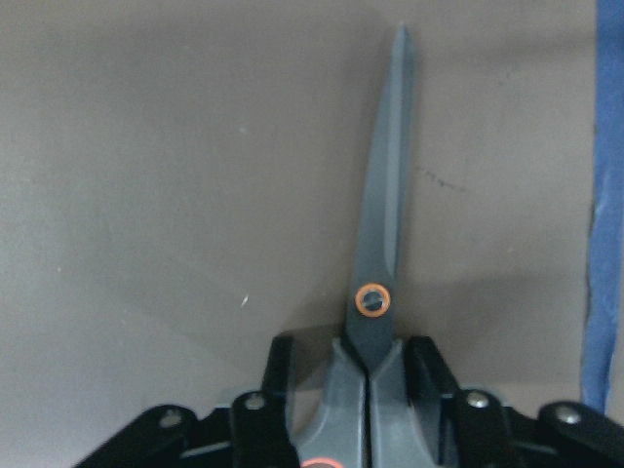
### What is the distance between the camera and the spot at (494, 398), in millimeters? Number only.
118

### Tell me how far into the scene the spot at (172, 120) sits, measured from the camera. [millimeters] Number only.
137

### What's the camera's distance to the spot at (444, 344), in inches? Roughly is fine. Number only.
6

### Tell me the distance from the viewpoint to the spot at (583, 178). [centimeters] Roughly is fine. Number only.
14

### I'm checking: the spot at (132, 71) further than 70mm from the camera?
Yes.

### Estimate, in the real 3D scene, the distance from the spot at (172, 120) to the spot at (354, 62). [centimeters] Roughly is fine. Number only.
6

